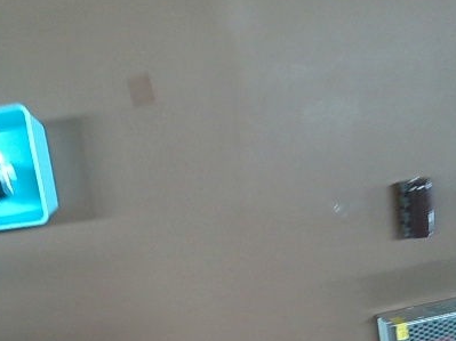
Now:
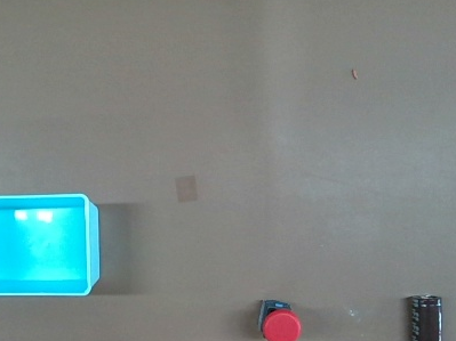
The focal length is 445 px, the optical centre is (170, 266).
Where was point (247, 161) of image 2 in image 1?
[206, 49]
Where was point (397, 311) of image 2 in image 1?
[384, 200]
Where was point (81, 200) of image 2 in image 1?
[21, 114]
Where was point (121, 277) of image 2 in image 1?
[82, 201]
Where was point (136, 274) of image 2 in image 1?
[98, 195]
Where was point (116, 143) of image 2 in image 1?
[52, 44]
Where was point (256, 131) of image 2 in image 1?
[212, 11]
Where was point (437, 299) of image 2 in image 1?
[426, 181]
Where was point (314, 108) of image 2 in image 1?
out of view
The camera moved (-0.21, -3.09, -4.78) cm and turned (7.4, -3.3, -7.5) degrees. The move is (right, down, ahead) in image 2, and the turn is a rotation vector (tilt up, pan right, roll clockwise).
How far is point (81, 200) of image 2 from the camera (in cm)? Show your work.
In image 1: (21, 114)
Lens distortion: small
Corrected for the turn = (21, 114) rotated by (-7.4, 3.3, 7.5) degrees = (70, 162)
Disparity in y = 162 - 200 = -38 px
Pixels from centre = 162 - 266 = -104 px
Depth = (focal length * move down - pixels from centre * move ahead) / disparity = (445 * (-3.09) - (-104) * (-4.78)) / (-38) = (-1375.05 - 497.12) / (-38) = -1872.17 / (-38) = 49.3 cm
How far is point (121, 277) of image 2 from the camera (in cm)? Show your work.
In image 1: (82, 201)
Lens distortion: small
Corrected for the turn = (82, 201) rotated by (-7.4, 3.3, 7.5) degrees = (114, 250)
Disparity in y = 250 - 277 = -27 px
Pixels from centre = 250 - 266 = -16 px
Depth = (focal length * move down - pixels from centre * move ahead) / disparity = (445 * (-3.09) - (-16) * (-4.78)) / (-27) = (-1375.05 - 76.48) / (-27) = -1451.53 / (-27) = 53.8 cm
